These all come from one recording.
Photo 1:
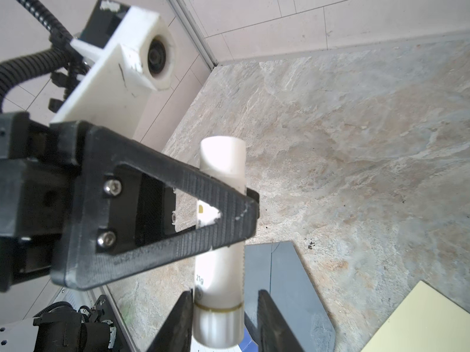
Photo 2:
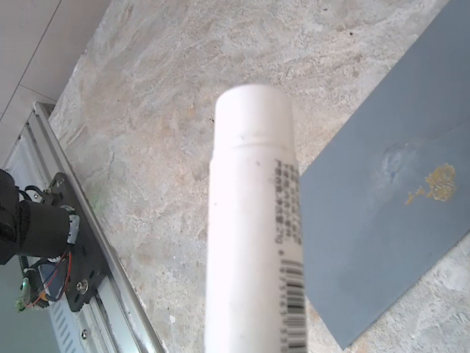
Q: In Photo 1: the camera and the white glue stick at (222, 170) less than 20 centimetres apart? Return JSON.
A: {"estimate": true}
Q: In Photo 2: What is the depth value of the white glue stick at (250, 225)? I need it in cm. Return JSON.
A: {"estimate_cm": 8.3}
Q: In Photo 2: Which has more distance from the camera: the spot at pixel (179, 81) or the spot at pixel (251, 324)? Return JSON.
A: {"estimate": "spot at pixel (179, 81)"}
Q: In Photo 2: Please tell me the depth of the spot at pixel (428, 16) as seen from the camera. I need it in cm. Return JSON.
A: {"estimate_cm": 25.4}
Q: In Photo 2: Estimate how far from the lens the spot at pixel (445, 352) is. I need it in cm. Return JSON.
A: {"estimate_cm": 19.9}
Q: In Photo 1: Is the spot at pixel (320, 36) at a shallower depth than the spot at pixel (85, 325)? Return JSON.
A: {"estimate": false}
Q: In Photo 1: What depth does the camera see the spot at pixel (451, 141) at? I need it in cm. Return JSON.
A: {"estimate_cm": 29.4}
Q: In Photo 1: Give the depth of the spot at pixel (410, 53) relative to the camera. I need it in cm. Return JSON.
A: {"estimate_cm": 38.6}
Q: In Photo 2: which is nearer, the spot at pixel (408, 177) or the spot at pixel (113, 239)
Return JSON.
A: {"estimate": "spot at pixel (408, 177)"}
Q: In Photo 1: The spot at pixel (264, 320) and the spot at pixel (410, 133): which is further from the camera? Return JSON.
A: {"estimate": "spot at pixel (410, 133)"}
